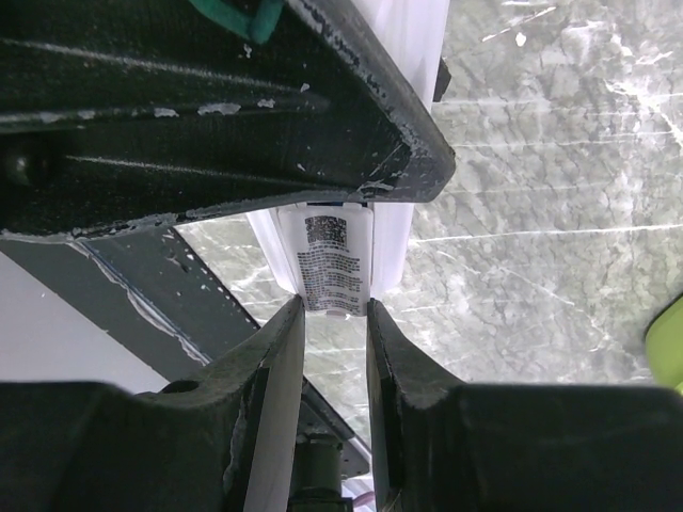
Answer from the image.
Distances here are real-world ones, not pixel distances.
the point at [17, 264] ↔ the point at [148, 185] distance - 32.0 centimetres
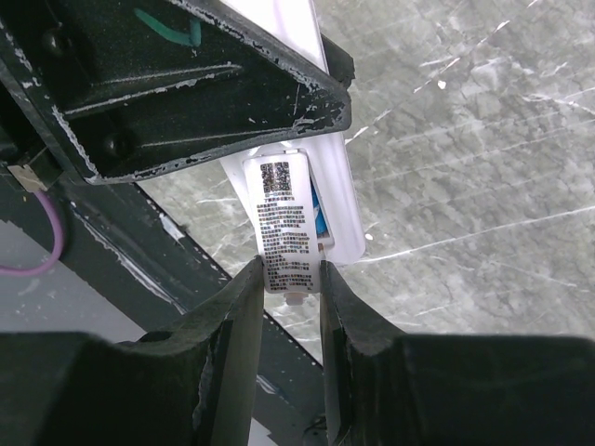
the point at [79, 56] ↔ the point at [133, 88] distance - 1.6 centimetres
